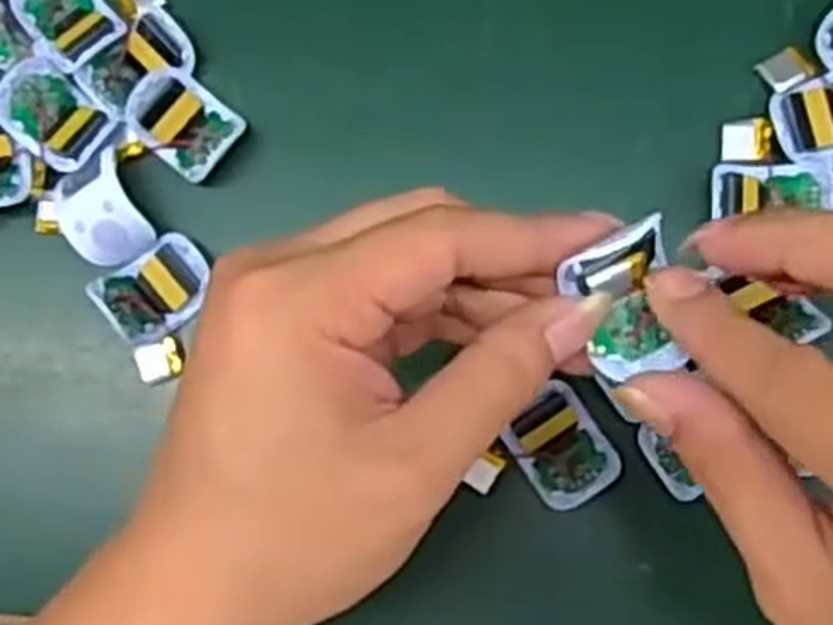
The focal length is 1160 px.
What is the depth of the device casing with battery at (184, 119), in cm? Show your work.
Edge pixels: (136, 87), (225, 158)
Physical span ≈ 4.3 cm
Span in pixels = √((225 - 136)² + (158 - 87)²) = 114 px
Depth = focal length · physical span / span in pixels = 1160 · 4.3 / 114 = 43.8 cm
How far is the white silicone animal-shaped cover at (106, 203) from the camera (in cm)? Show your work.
Edge pixels: (76, 170), (125, 265)
Physical span ≈ 4.0 cm
Span in pixels = √((125 - 76)² + (265 - 170)²) = 107 px
Depth = focal length · physical span / span in pixels = 1160 · 4.0 / 107 = 43.4 cm
